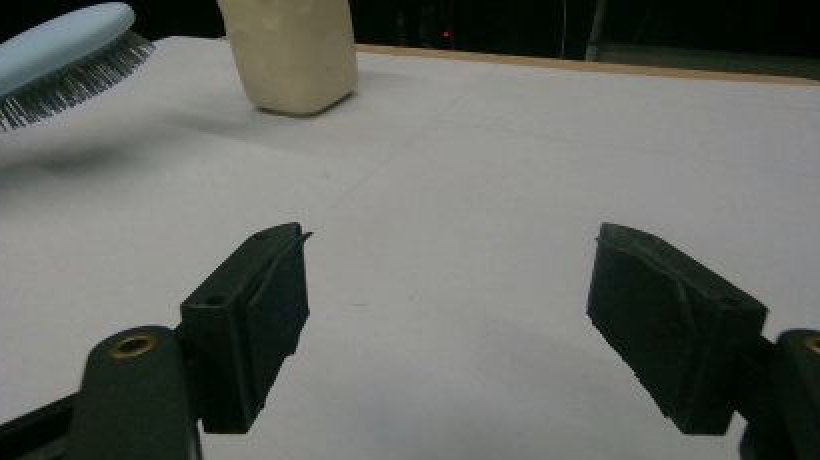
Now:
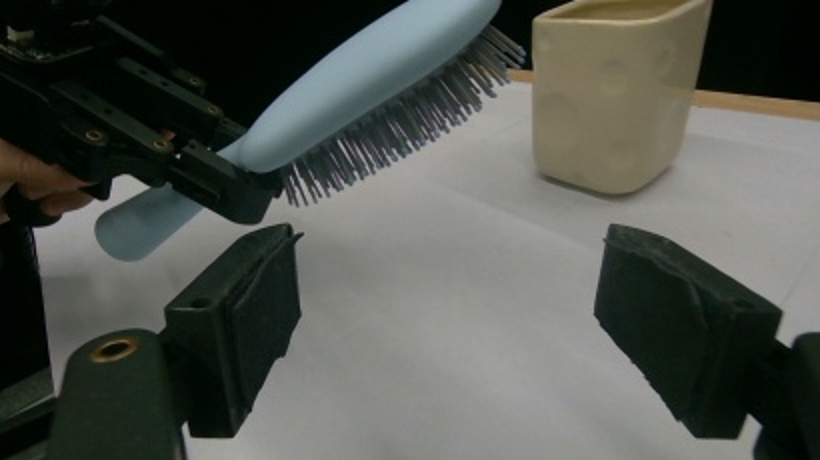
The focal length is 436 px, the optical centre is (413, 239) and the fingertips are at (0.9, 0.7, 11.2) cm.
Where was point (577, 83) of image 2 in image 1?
[249, 20]
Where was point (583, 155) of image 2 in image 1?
[272, 81]
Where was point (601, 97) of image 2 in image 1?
[266, 30]
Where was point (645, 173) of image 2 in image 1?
[324, 93]
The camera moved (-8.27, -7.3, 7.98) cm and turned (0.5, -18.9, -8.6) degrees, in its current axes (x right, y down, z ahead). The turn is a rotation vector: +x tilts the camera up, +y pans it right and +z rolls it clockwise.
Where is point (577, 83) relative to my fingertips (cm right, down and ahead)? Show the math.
In image 1: (249, 20)
Lens distortion: small
Corrected for the turn = (249, 20) rotated by (-0.5, 18.9, 8.6) degrees = (431, 26)
Parallax in x = 431 - 577 = -146 px
Pixels from centre = 431 - 413 = 18 px
Depth = (focal length * move right - pixels from centre * move ahead) / parallax = (436 * (-8.27) - 18 * 7.98) / (-146) = (-3605.72 - 143.64) / (-146) = -3749.36 / (-146) = 25.7 cm
Right of the camera = (x - centre x) * depth / focal length = (577 - 413) * 25.7 / 436 = 9.7 cm
Down from the camera = (y - centre y) * depth / focal length = (83 - 239) * 25.7 / 436 = -9.2 cm
Offset = (right, down, depth) - fingertips = (9.7, -9.2, 25.7) - (0.9, 0.7, 11.2) = (8.8, -9.9, 14.5) cm
Between the fingers? no
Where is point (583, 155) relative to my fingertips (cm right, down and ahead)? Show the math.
In image 1: (272, 81)
Lens distortion: small
Corrected for the turn = (272, 81) rotated by (-0.5, 18.9, 8.6) degrees = (444, 84)
Parallax in x = 444 - 583 = -139 px
Pixels from centre = 444 - 413 = 31 px
Depth = (focal length * move right - pixels from centre * move ahead) / parallax = (436 * (-8.27) - 31 * 7.98) / (-139) = (-3605.72 - 247.38) / (-139) = -3853.1 / (-139) = 27.7 cm
Right of the camera = (x - centre x) * depth / focal length = (583 - 413) * 27.7 / 436 = 10.8 cm
Down from the camera = (y - centre y) * depth / focal length = (155 - 239) * 27.7 / 436 = -5.3 cm
Offset = (right, down, depth) - fingertips = (10.8, -5.3, 27.7) - (0.9, 0.7, 11.2) = (9.9, -6.0, 16.5) cm
Between the fingers? no
